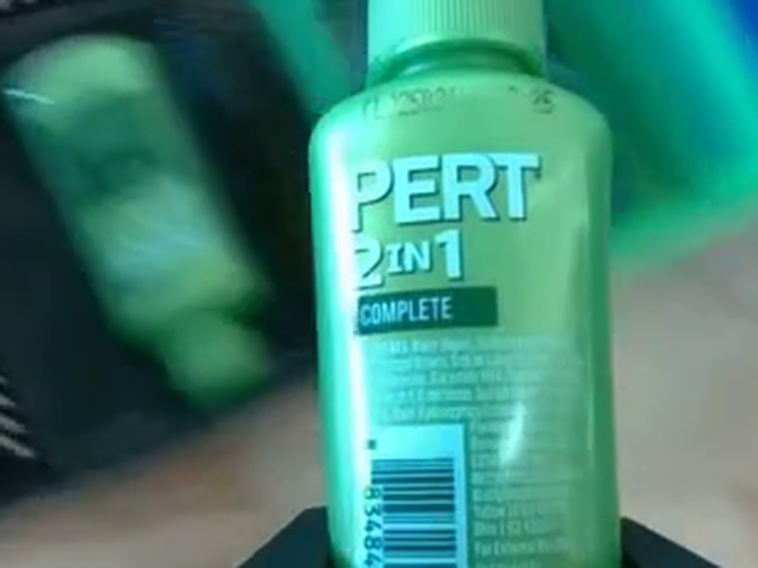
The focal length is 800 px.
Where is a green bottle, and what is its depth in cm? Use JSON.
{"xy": [465, 151], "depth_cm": 8.6}
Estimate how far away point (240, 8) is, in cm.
24.3
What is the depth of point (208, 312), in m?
0.207
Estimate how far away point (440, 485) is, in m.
0.084
